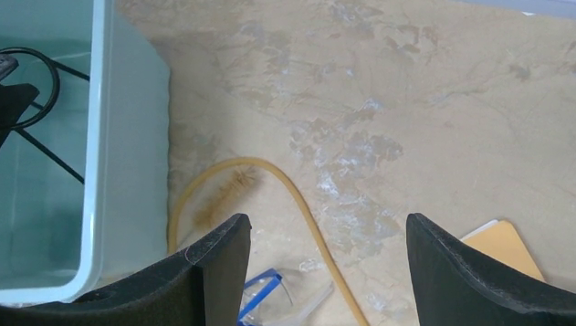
As for the spot at <179, 190> and the spot at <486, 38>, the farther away is the spot at <179, 190>.
The spot at <82, 166> appears at a camera distance of 52.1 cm.
Relative to the camera, the spot at <200, 60> sits at a depth of 50.8 cm.
